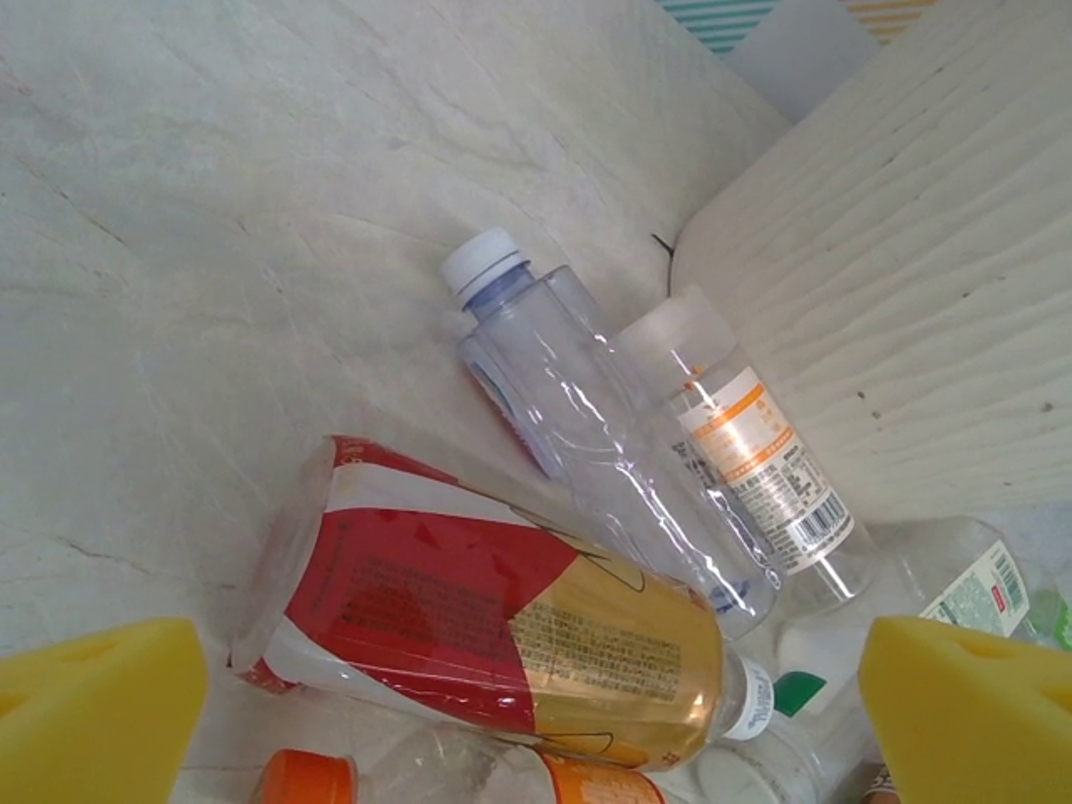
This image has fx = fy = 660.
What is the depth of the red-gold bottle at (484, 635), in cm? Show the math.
Actual size ≈ 5.7 cm
Edge pixels: (465, 723), (512, 508)
Size in the image = √((512 − 465)² + (723 − 508)²) = 220 px
Depth = focal length × actual size ÷ size in the image = 660 × 5.7 ÷ 220 = 17.1 cm
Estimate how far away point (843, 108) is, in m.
0.292
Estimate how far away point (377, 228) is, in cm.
27.7
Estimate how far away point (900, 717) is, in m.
0.085
